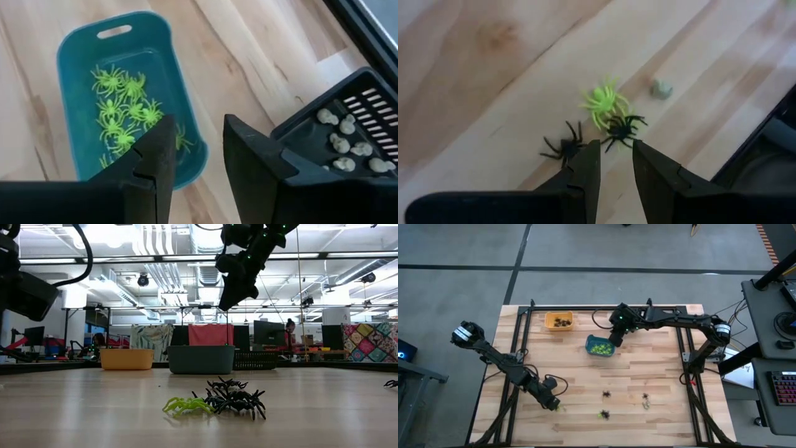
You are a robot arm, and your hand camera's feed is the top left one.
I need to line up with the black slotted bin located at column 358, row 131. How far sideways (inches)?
right by 6.6
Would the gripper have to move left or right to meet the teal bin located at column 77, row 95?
left
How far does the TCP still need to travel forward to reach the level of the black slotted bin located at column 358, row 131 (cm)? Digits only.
12.7
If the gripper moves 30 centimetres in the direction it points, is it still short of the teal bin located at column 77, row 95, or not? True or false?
False.
